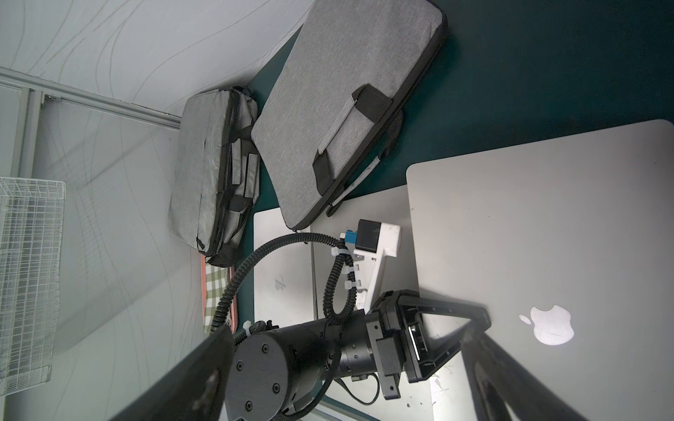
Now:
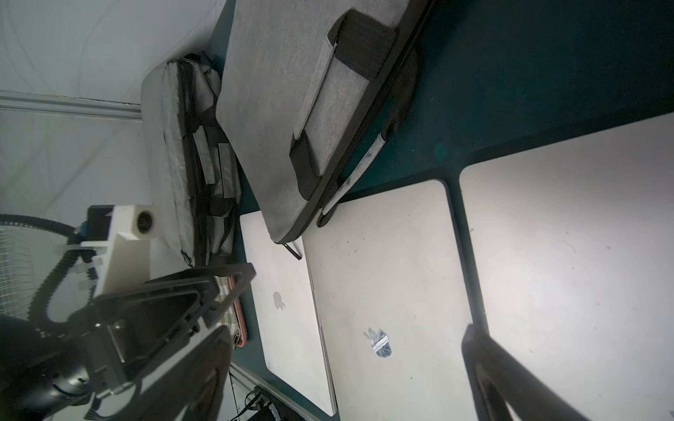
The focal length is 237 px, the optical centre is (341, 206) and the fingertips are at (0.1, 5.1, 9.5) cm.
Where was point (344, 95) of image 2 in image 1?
[357, 129]
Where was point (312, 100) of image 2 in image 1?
[336, 130]
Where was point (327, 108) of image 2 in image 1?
[345, 136]
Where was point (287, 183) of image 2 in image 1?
[307, 183]
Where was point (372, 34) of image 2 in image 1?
[378, 99]
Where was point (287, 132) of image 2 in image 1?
[313, 149]
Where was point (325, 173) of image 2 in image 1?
[337, 177]
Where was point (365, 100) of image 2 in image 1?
[370, 134]
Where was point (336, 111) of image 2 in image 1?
[351, 138]
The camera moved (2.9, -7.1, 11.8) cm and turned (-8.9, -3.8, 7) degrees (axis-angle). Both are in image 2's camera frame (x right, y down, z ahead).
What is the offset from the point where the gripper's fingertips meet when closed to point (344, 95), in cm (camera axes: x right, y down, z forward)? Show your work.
Same point in image 1: (357, 129)
Lens distortion: small, but non-square pixels can throw off triangulation
Depth by eye ≈ 22.4 cm
Right of the camera ≈ 0.2 cm
Down from the camera ≈ -9.8 cm
From the fingertips = (right, down, depth) - fingertips = (0.2, -9.8, 22.4) - (0.1, 5.1, 9.5) = (0.1, -14.9, 12.9) cm
Between the fingers? no
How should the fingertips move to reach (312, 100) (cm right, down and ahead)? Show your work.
Same point in image 1: (336, 130)
Lens distortion: small
Without the rotation = (336, 130) rotated by (8.9, 3.8, -7) degrees = (340, 87)
Shift in x = 340 - 312 = 28 px
Pixels from centre = 340 - 341 = -1 px
Depth = (focal length * move right - pixels from centre * move ahead) / shift = (237 * 2.9 - (-1) * 11.8) / 28 = (687.3 - (-11.8)) / 28 = 699.1 / 28 = 25.0 cm
Right of the camera ≈ -3.0 cm
Down from the camera ≈ -10.5 cm
From the fingertips = (right, down, depth) - fingertips = (-3.0, -10.5, 25.0) - (0.1, 5.1, 9.5) = (-3.1, -15.6, 15.5) cm
Between the fingers? no
